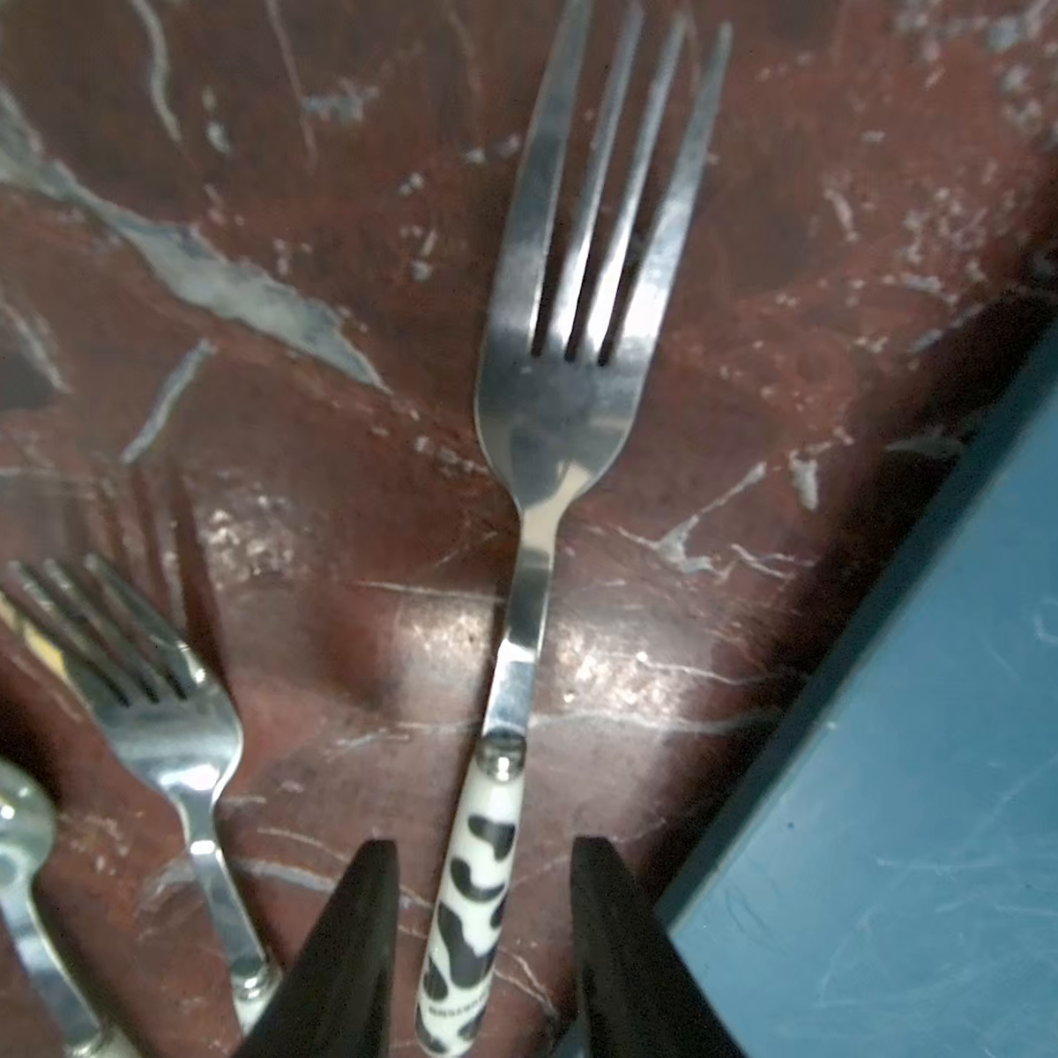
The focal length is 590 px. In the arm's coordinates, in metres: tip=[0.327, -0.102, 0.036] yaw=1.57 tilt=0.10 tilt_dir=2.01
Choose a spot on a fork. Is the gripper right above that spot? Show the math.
Fork: pixel (557, 387)
Going straight down, the gripper lands at: (478, 810)
Gap right in the image ~ 0.013 m
Gap up in the image ~ 0.067 m
Image right, in the arm's axes = (cos(yaw), sin(yaw)) = (cos(1.57), sin(1.57)) = (0.001, 1.000)
Image up, in the arm's axes = (-sin(yaw), cos(yaw)) = (-1.000, 0.001)
Move = gap right * image right + gap up * image up = 0.013 * (0.001, 1.000) + 0.067 * (-1.000, 0.001) = (-0.067, 0.013) m
Target = tip + move = (0.327, -0.102) + (-0.067, 0.013) = (0.260, -0.089) m
Length of the move = sqrt((-0.067)**2 + 0.013**2) = 0.068 m
Lined up (within 0.02 m)? 0.068 >= 0.02, so no
